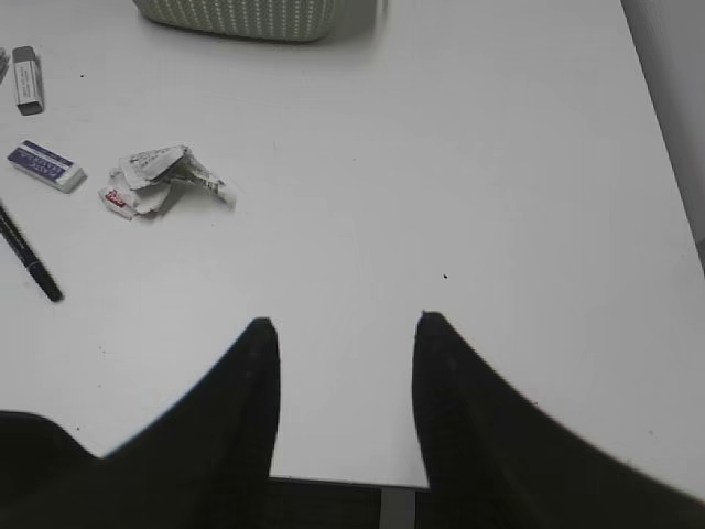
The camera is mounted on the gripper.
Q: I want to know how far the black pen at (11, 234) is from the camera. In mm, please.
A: Roughly 346 millimeters from the viewpoint.
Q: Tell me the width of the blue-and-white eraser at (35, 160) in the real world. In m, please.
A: About 0.021 meters.
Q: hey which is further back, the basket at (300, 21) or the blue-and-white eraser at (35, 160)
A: The basket is the farther one.
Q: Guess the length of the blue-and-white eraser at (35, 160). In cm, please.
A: About 5.0 centimeters, I think.
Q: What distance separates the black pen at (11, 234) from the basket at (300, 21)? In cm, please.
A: I get 26.5 centimeters.
